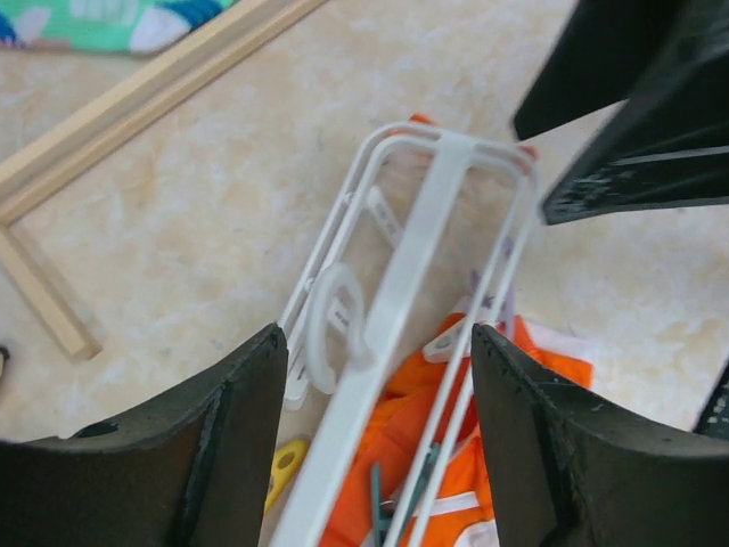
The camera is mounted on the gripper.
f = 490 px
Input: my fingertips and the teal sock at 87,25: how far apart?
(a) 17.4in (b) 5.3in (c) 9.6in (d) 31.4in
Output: (a)
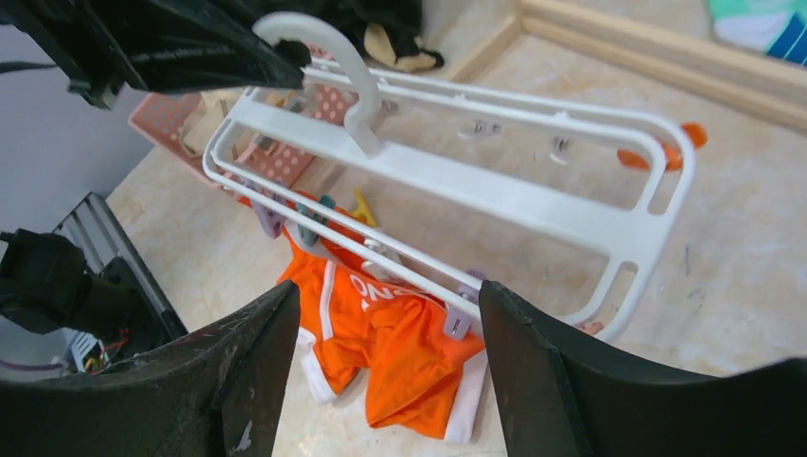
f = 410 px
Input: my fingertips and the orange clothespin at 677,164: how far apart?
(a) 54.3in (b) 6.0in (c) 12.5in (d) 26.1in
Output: (b)
